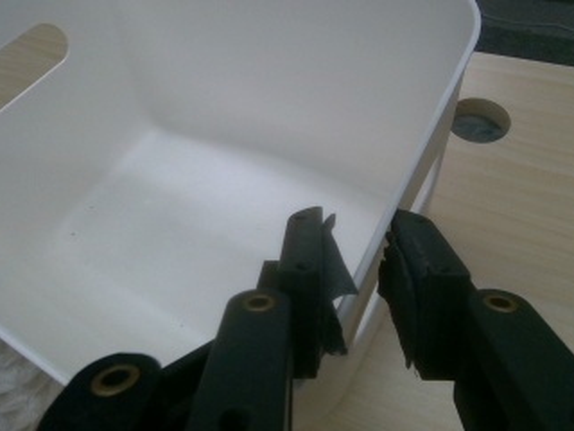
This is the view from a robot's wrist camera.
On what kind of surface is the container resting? The container is resting on a light wooden surface.
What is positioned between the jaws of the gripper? The rim of the white bin
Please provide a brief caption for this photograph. Robot gripper at a white bin's edge
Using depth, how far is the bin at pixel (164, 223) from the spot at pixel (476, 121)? 26.2 cm
